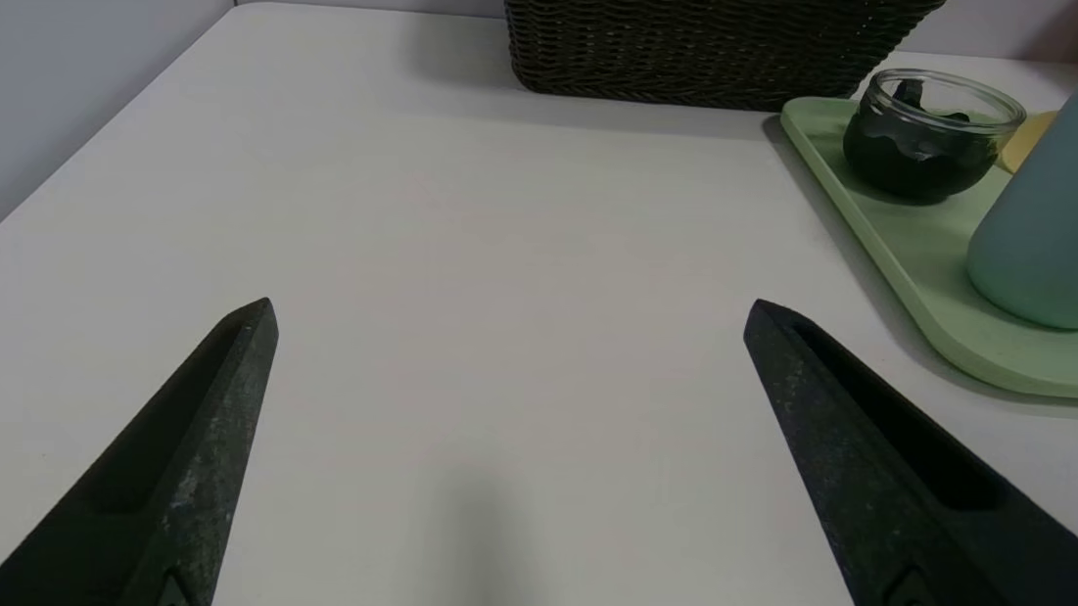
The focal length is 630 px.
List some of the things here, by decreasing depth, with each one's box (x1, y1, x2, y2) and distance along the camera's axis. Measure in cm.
1. yellow object: [999, 111, 1057, 173]; 42.0 cm
2. clear glass bowl: [843, 69, 1026, 202]; 32.6 cm

